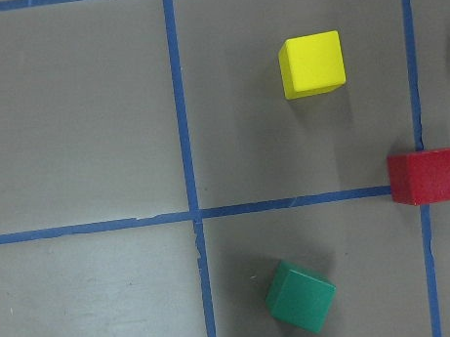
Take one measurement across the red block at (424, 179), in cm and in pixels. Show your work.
True size ≈ 4.9 cm
Edge pixels: (421, 152), (428, 203)
Apparent size = √((428 - 421)² + (203 - 152)²) = 51 px
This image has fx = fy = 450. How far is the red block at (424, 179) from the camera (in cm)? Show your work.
Depth = focal length × true size / apparent size = 450 × 4.9 / 51 = 43.2 cm
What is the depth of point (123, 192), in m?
0.470
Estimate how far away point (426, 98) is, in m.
0.469
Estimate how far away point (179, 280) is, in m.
0.476
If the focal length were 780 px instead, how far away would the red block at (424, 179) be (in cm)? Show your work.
Depth = focal length × true size / apparent size = 780 × 4.9 / 51 = 74.9 cm
